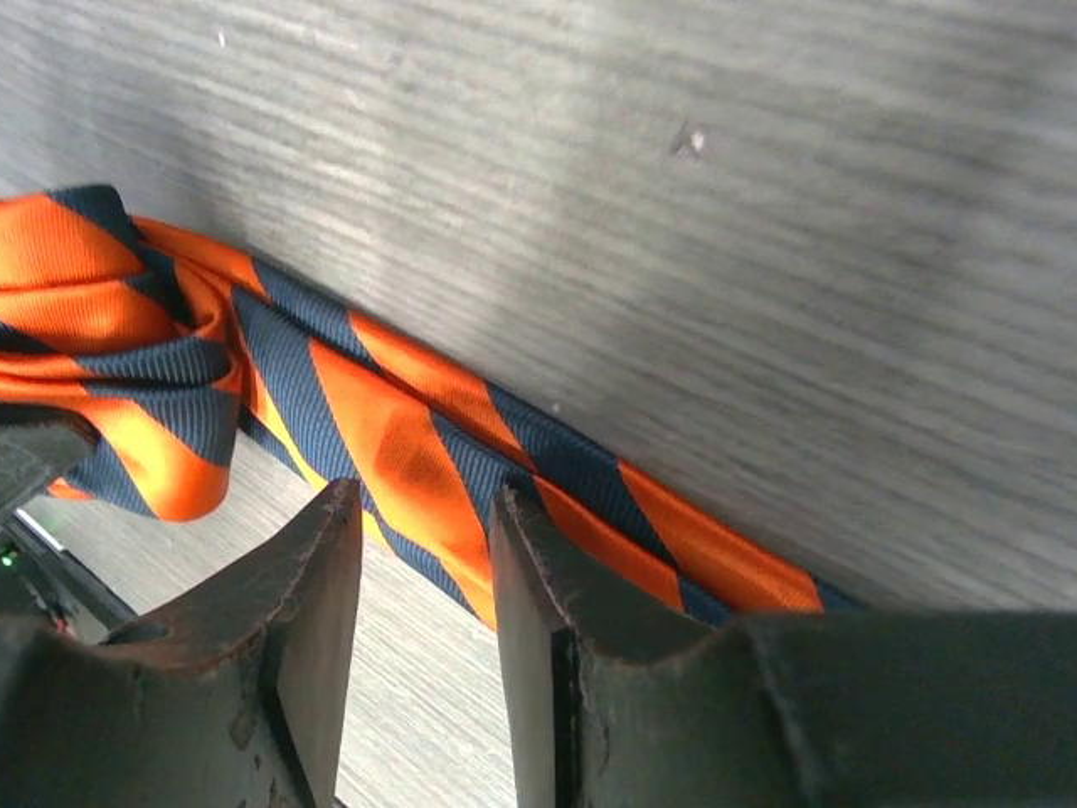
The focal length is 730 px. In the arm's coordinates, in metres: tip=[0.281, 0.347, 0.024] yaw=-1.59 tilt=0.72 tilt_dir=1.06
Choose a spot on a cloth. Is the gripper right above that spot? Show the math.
Cloth: at (63, 303)
Where the gripper would land: (424, 501)
Offset right in the image ≈ -0.069 m
Offset up in the image ≈ 0.036 m
Image right, in the arm's axes = (cos(yaw), sin(yaw)) = (cos(-1.59), sin(-1.59)) = (-0.019, -1.000)
Image up, in the arm's axes = (-sin(yaw), cos(yaw)) = (1.000, -0.019)
Move = offset right · image right + offset up · image up = -0.069 · (-0.019, -1.000) + 0.036 · (1.000, -0.019) = (0.037, 0.068) m
Target = tip + move = (0.281, 0.347) + (0.037, 0.068) = (0.318, 0.415) m
Distance to move = √(0.037² + 0.068²) = 0.077 m
Lined up (within 0.02 m)? 0.077 ≥ 0.02, so no
